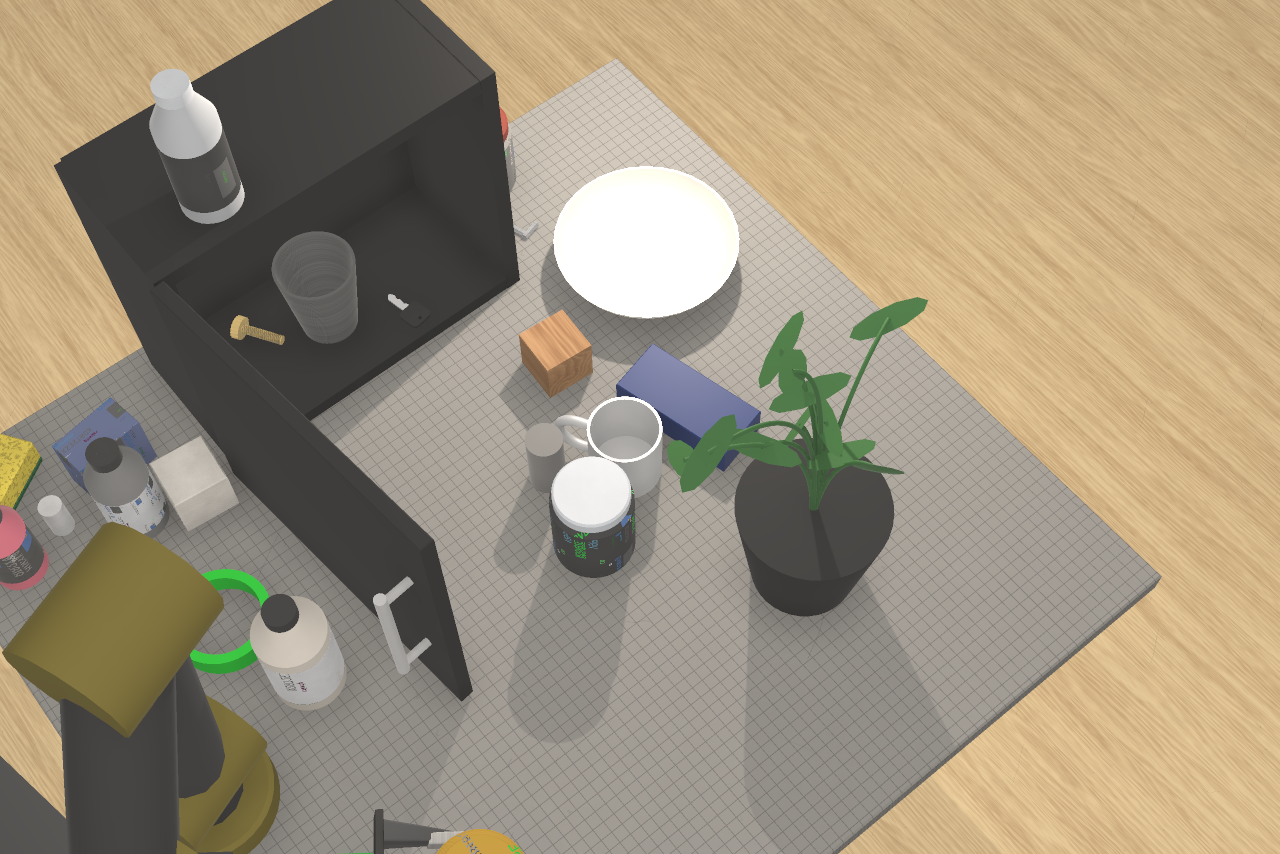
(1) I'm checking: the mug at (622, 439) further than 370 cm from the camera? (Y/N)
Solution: N
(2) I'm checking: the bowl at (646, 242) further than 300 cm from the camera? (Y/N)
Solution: N
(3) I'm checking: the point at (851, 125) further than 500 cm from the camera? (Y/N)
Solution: N
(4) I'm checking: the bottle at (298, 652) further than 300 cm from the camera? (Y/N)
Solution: N
